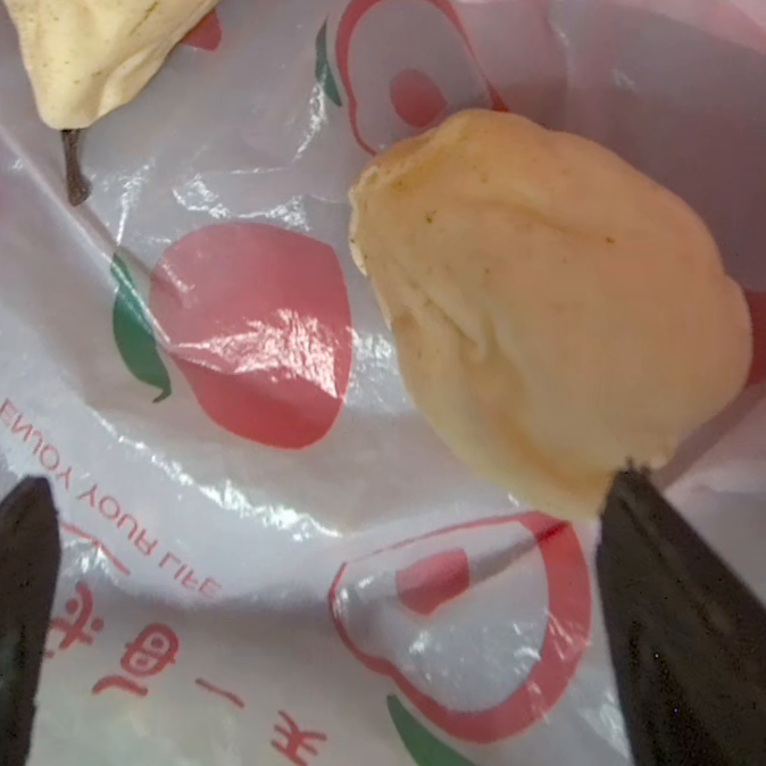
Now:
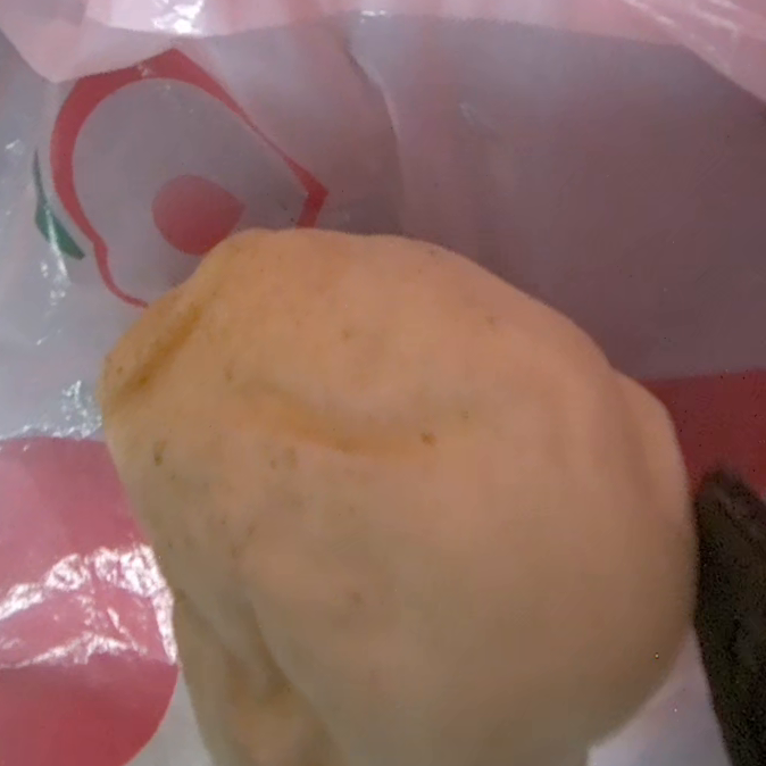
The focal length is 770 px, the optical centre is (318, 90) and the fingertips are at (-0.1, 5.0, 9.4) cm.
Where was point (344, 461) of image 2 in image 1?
[561, 237]
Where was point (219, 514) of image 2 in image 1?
[477, 251]
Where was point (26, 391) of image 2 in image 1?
[266, 191]
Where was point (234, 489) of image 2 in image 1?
[488, 239]
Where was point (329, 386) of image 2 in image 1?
[553, 197]
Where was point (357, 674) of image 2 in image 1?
[552, 348]
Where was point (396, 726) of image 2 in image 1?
[573, 381]
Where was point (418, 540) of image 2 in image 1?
[602, 287]
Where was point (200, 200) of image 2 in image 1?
[422, 92]
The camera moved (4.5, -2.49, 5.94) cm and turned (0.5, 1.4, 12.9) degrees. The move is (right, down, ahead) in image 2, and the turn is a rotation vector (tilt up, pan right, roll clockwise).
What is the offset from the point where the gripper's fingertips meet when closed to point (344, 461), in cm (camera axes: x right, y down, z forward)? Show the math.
In image 1: (561, 237)
Lens distortion: small
Corrected for the turn = (561, 237) rotated by (-0.5, -1.4, -12.9) degrees = (568, 187)
Shift in y = 187 - 461 = -274 px
Pixels from centre = 187 - 90 = 97 px
Depth = (focal length * move down - pixels from centre * move ahead) / shift = (770 * (-2.49) - 97 * 5.94) / (-274) = (-1917.3 - 576.18) / (-274) = -2493.48 / (-274) = 9.1 cm
Right of the camera ~ 0.3 cm
Down from the camera ~ 4.1 cm
From the fingertips = (right, down, depth) - fingertips = (0.3, 4.1, 9.1) - (-0.1, 5.0, 9.4) = (0.4, -0.9, -0.3) cm
Would the fingertips close on that exact spot? yes
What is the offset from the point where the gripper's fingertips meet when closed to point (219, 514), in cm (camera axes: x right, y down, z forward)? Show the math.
In image 1: (477, 251)
Lens distortion: small
Corrected for the turn = (477, 251) rotated by (-0.5, -1.4, -12.9) degrees = (490, 220)
Shift in y = 220 - 514 = -294 px
Pixels from centre = 220 - 90 = 130 px
Depth = (focal length * move down - pixels from centre * move ahead) / shift = (770 * (-2.49) - 130 * 5.94) / (-294) = (-1917.3 - 772.2) / (-294) = -2689.5 / (-294) = 9.1 cm
Right of the camera ~ -1.2 cm
Down from the camera ~ 4.7 cm
From the fingertips = (right, down, depth) - fingertips = (-1.2, 4.7, 9.1) - (-0.1, 5.0, 9.4) = (-1.1, -0.3, -0.3) cm
Would the fingertips close on that exact spot? yes
